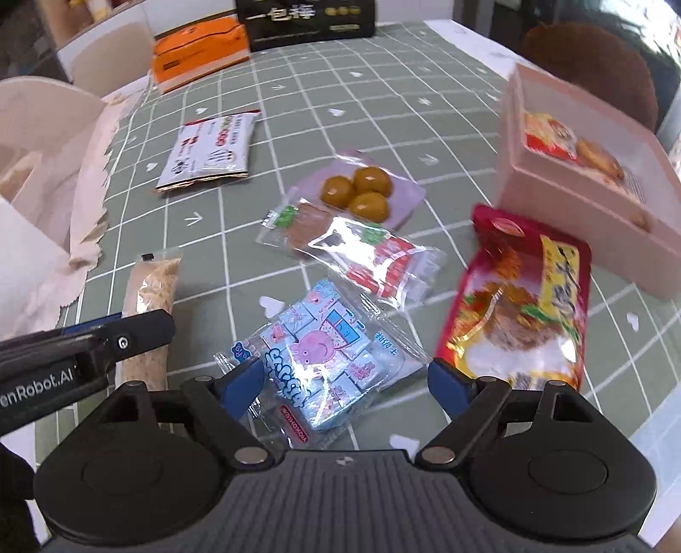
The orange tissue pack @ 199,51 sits 34 centimeters from the camera.
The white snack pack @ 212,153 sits 24 centimeters from the camera.
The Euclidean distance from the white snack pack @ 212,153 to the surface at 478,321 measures 24 centimeters.
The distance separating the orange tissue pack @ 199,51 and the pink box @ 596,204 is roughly 52 centimeters.
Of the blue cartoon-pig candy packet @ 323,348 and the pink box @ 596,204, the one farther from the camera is the pink box.
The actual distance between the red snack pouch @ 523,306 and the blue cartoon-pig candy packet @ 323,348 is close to 12 centimeters.
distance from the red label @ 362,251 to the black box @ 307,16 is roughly 48 centimeters
